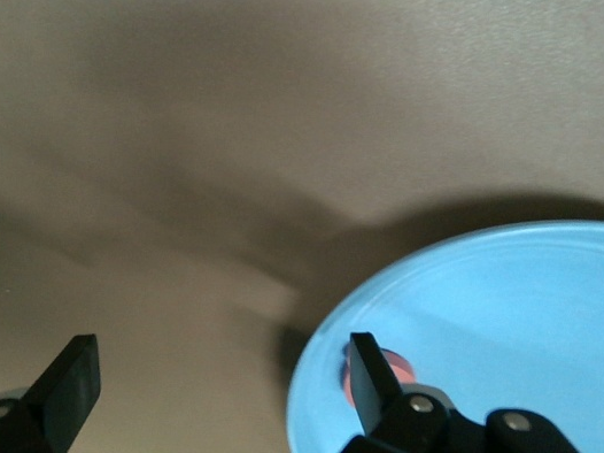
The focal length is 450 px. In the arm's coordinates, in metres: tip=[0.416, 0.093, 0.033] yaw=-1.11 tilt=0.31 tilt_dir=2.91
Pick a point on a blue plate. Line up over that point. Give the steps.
Blue plate: at (502, 315)
Where the gripper would land: (245, 284)
Error right in the image: about 0.106 m
Error up in the image: about -0.001 m
Image right, in the arm's axes = (cos(yaw), sin(yaw)) = (cos(-1.11), sin(-1.11)) = (0.445, -0.896)
Image up, in the arm's axes = (-sin(yaw), cos(yaw)) = (0.896, 0.445)
Move = error right * image right + error up * image up = 0.106 * (0.445, -0.896) + (-0.001) * (0.896, 0.445) = (0.046, -0.095) m
New position = tip + move = (0.416, 0.093) + (0.046, -0.095) = (0.462, -0.002) m
Length of the move = sqrt(0.046^2 + (-0.095)^2) = 0.106 m
Lined up before the move (within 0.02 m)? 0.106 >= 0.02, so no
